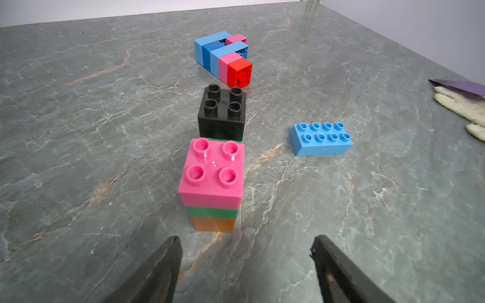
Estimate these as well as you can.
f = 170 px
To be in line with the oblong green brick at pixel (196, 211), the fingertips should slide 0.030 m left.
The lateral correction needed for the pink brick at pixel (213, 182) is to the left.
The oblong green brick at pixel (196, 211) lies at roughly 0.105 m from the camera.
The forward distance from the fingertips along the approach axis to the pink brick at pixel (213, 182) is 0.009 m.
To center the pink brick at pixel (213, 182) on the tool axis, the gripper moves 0.016 m left and 0.034 m up.
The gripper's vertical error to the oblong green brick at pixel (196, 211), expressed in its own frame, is 0.008 m up.
